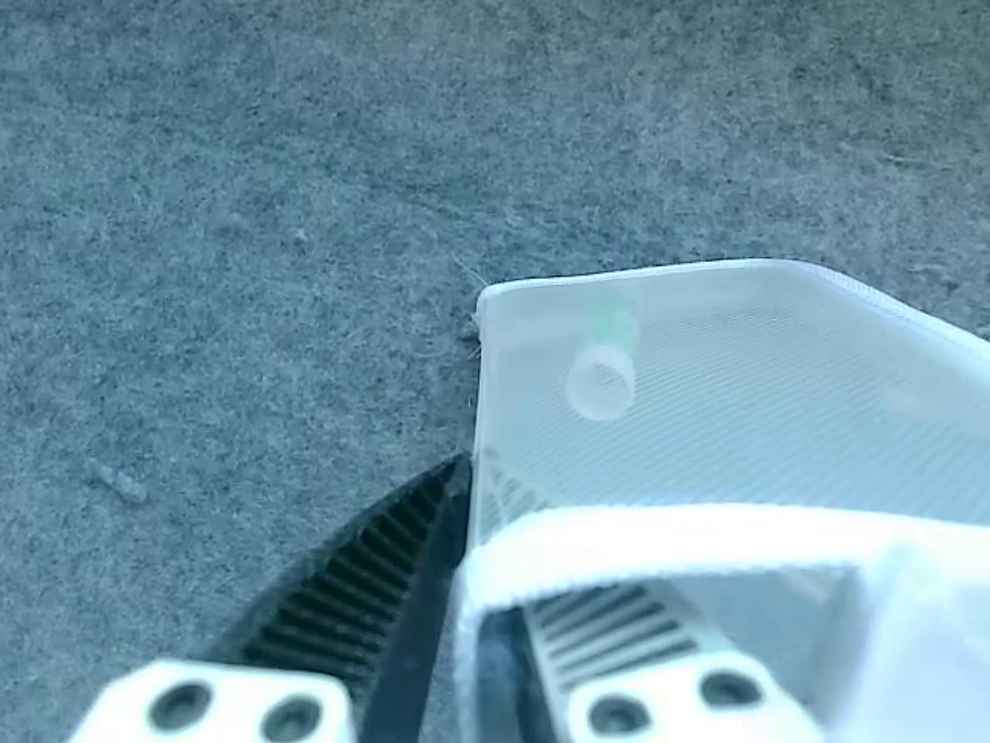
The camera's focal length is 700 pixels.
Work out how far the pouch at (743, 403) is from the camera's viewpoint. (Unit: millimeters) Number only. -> 241
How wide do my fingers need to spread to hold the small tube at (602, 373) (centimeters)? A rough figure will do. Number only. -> 2
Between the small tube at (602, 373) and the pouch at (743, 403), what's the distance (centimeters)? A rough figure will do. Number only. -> 5
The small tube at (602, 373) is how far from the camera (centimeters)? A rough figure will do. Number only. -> 24
